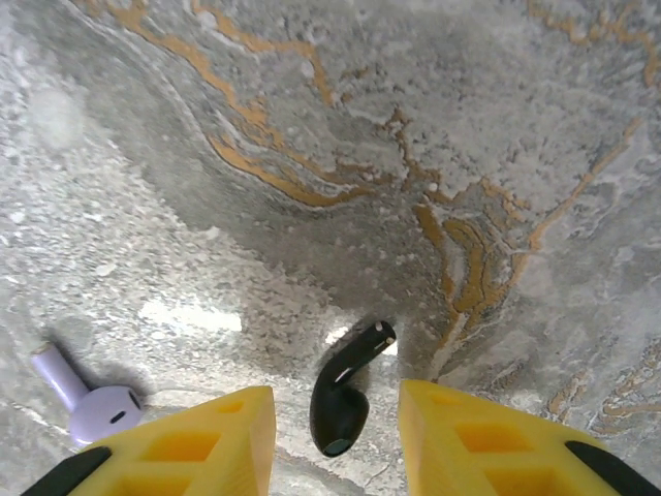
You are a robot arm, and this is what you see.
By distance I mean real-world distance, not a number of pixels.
**How far apart, point to point, are the point at column 642, row 398 and the point at column 430, row 454?**
roughly 6.3 cm

**Which one's further back, the point at column 117, row 257 or the point at column 430, row 454?**
the point at column 117, row 257

**Compute the norm of the vector from the point at column 455, row 280 to the point at column 541, row 320.**
roughly 2.2 cm

**Can you tell how far the point at column 455, row 280 is from the camera?**
roughly 8.8 cm

**Give me the range from the camera to the point at column 541, row 320.**
roughly 8.9 cm

**Next, the distance between the point at column 234, row 55 and the point at column 345, row 371.**
roughly 7.2 cm

**From this vantage point, how far off is the point at column 642, row 398?**
roughly 9.4 cm

**Looking at this photo, what's the depth of the point at column 234, row 55?**
roughly 7.6 cm

